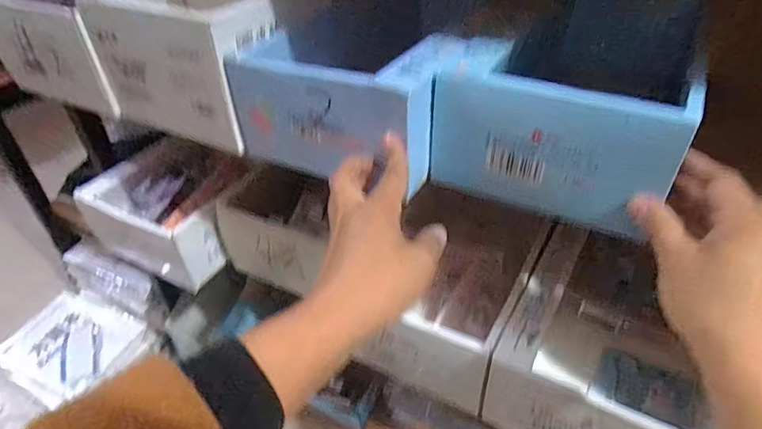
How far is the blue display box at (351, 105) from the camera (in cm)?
41.8
